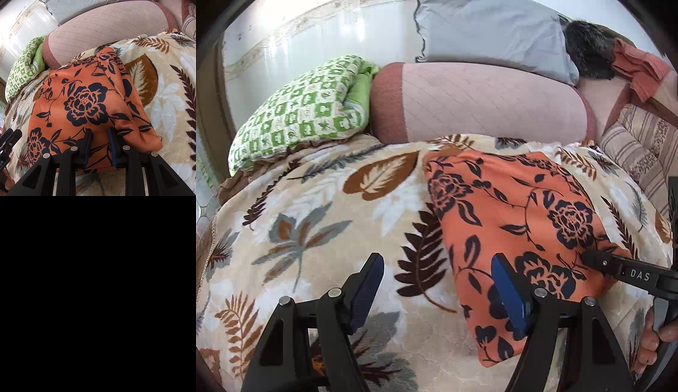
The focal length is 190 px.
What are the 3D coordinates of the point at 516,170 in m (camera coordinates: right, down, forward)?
(0.110, -0.050, 0.236)

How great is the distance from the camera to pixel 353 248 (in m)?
0.212

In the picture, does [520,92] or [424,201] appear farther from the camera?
[520,92]

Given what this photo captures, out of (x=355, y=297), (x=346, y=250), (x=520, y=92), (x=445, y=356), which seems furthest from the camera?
(x=520, y=92)

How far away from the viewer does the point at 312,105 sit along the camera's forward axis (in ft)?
0.978

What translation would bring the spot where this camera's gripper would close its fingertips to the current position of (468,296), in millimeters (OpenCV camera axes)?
(25, 35, 1)

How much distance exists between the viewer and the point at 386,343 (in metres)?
0.136

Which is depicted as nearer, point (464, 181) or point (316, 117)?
point (464, 181)

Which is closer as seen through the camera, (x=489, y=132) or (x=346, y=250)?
(x=346, y=250)

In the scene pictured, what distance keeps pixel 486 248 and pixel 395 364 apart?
0.451ft

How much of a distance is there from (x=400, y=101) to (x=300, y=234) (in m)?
0.373

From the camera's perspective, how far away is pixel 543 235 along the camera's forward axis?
0.165m

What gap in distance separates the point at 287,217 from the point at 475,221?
0.987 feet

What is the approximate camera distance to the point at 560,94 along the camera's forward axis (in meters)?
0.422

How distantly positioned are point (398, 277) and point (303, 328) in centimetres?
13.8

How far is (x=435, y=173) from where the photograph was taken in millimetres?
237

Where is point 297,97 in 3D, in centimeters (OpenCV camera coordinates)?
(-33.5, -26.8, 29.4)

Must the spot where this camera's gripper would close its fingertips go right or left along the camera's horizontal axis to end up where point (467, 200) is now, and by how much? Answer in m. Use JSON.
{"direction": "right", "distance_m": 0.033}

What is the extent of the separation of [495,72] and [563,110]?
249 millimetres

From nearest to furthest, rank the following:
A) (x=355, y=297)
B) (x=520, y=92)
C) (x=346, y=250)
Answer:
(x=355, y=297) → (x=346, y=250) → (x=520, y=92)

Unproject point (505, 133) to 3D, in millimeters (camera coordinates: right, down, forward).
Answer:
(194, -204, 457)

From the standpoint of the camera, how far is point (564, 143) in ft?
1.561

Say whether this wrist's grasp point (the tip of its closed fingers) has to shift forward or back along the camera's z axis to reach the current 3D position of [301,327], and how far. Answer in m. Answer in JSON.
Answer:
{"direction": "back", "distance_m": 0.075}

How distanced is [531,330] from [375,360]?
14.7 cm

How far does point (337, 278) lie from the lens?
0.591ft

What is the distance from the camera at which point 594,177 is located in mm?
319

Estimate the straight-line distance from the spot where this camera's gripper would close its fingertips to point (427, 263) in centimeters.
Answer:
8.0
